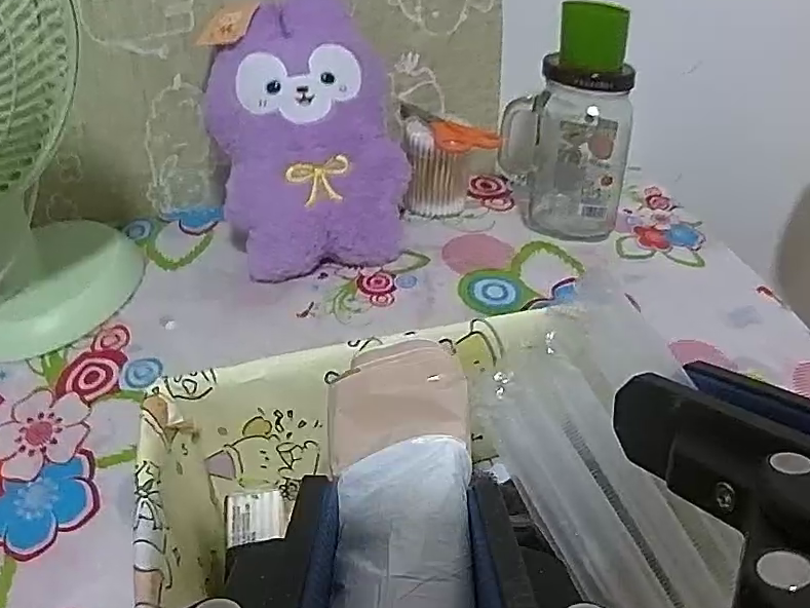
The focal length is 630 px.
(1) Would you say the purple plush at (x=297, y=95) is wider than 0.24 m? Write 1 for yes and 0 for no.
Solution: 0
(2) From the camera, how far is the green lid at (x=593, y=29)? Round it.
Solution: Roughly 40 cm.
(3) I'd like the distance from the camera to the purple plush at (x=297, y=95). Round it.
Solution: Somewhere near 42 cm.
